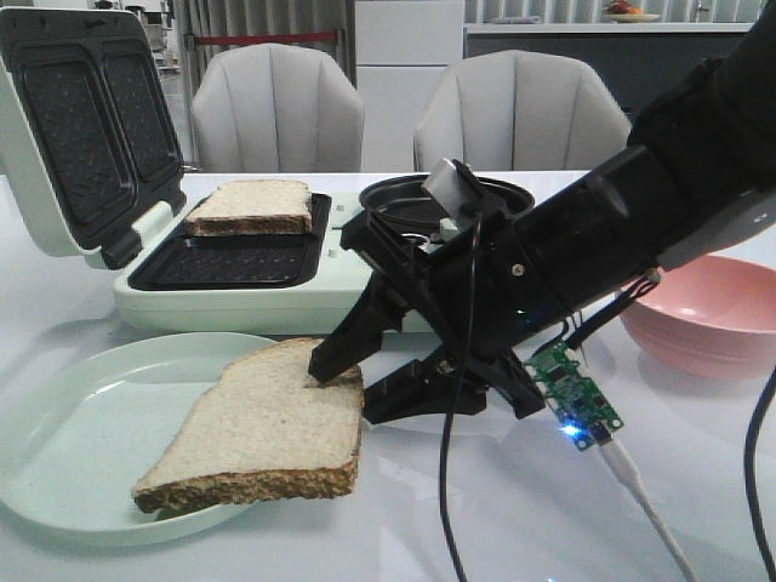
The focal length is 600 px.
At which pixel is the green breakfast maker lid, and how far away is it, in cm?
(89, 129), 46.6 cm
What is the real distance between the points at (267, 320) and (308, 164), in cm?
145.5
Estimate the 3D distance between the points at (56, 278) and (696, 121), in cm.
57.9
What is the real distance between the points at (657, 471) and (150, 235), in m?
0.426
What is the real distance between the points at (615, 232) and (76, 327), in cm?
43.6
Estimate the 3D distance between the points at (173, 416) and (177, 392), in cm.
2.8
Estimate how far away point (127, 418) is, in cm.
37.3
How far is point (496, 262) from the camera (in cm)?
29.5
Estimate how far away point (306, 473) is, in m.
0.275
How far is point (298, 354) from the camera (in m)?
0.390
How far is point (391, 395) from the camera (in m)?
0.355
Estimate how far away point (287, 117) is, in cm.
180.5
